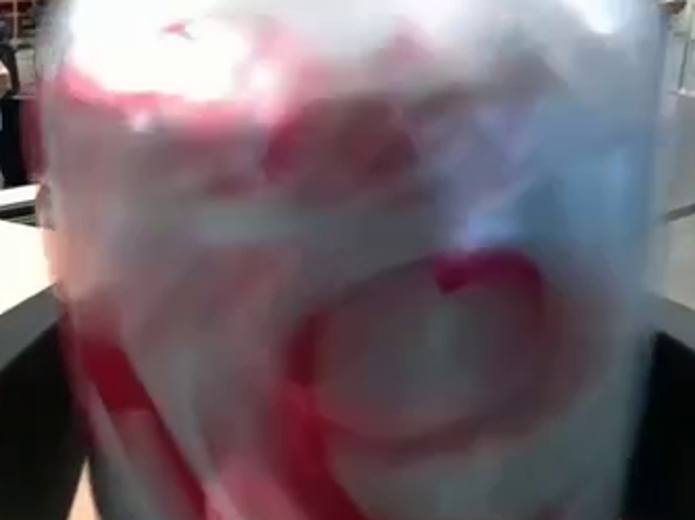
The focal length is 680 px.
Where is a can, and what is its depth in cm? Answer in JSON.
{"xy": [354, 57], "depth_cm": 6.1}
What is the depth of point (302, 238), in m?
0.063
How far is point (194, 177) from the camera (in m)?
0.064
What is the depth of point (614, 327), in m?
0.072
